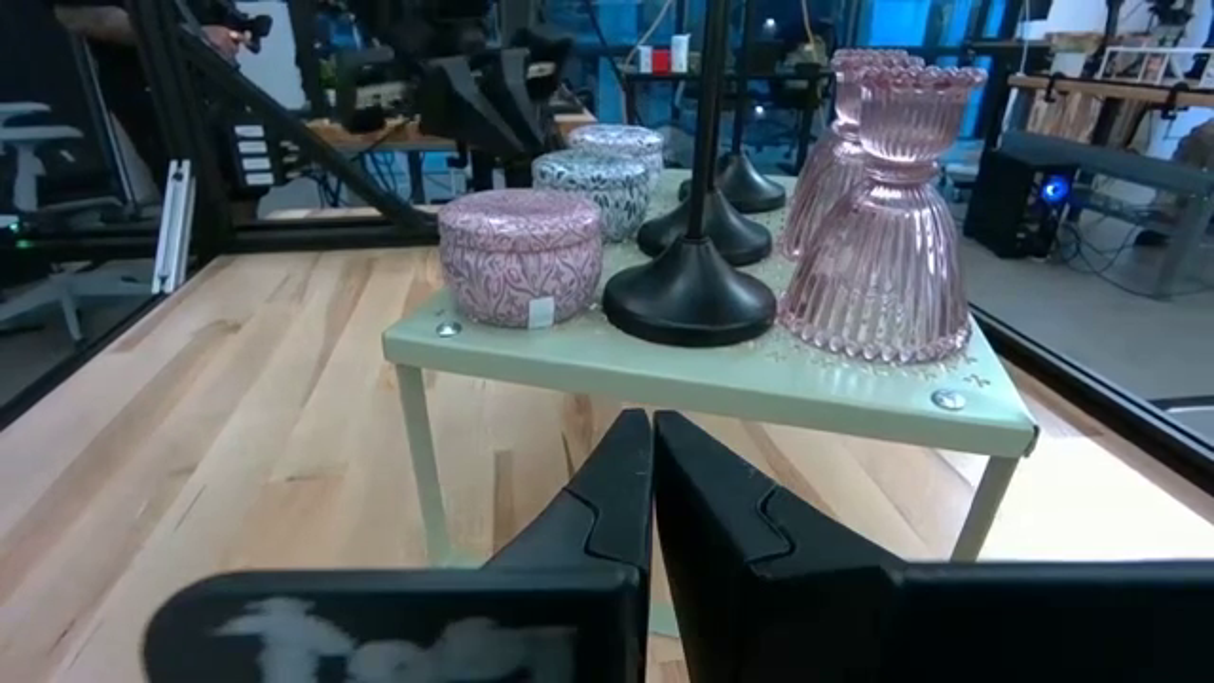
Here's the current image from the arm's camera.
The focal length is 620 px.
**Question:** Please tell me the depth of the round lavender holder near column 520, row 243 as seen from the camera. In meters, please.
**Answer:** 0.211

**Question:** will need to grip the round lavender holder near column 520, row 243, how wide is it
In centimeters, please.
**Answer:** 5.9

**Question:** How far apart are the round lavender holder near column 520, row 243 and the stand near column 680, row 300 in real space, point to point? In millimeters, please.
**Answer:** 60

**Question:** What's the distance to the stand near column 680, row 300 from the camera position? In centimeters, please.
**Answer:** 22.4

